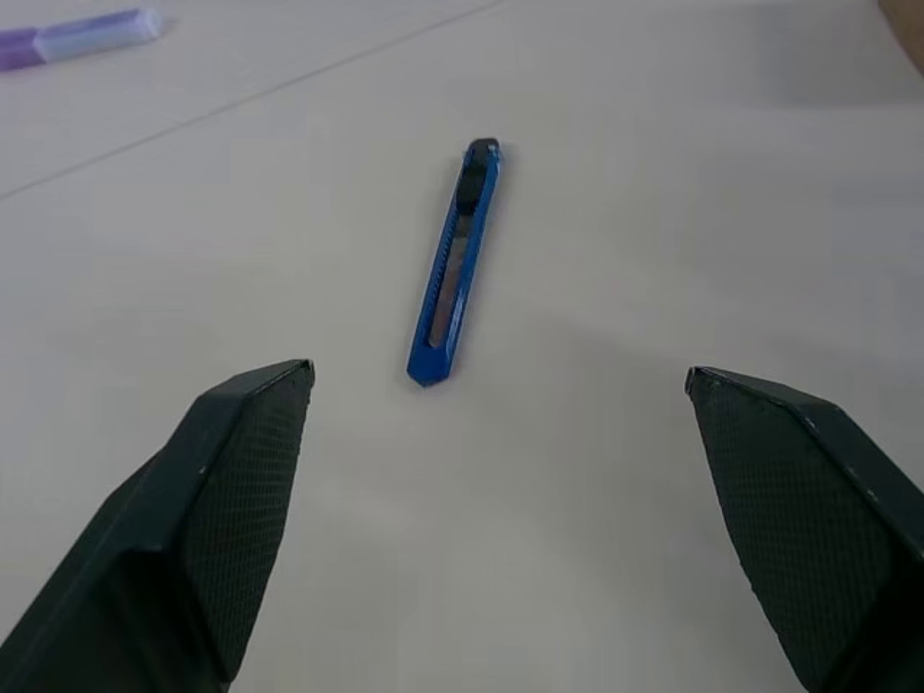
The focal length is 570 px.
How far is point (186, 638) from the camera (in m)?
0.06
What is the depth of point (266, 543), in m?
0.08
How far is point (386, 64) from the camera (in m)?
0.30
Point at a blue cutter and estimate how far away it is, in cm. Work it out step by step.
Position in the image: (435, 342)
Edges: (436, 257), (474, 266)
Size in pixels = √((474 - 436)² + (266 - 257)²) = 39 px
True size ≈ 1.4 cm
Distance = focal length · true size / size in pixels = 570 · 1.4 / 39 = 20.5 cm
